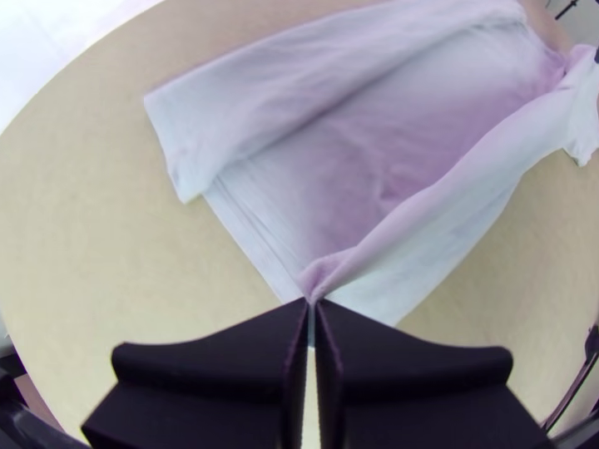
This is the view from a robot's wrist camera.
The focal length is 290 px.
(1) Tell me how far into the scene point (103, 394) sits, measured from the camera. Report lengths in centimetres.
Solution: Point (103, 394) sits about 18.4 cm away.
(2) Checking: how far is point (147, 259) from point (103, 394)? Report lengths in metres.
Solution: approx 0.144 m
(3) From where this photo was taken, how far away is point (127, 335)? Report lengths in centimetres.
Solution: Point (127, 335) sits about 19.7 cm away.
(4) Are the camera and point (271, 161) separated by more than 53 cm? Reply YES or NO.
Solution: NO.
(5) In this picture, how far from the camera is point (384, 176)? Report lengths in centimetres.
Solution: Somewhere near 23.2 cm.
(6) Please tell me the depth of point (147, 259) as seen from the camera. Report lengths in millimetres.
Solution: It's about 208 mm away.
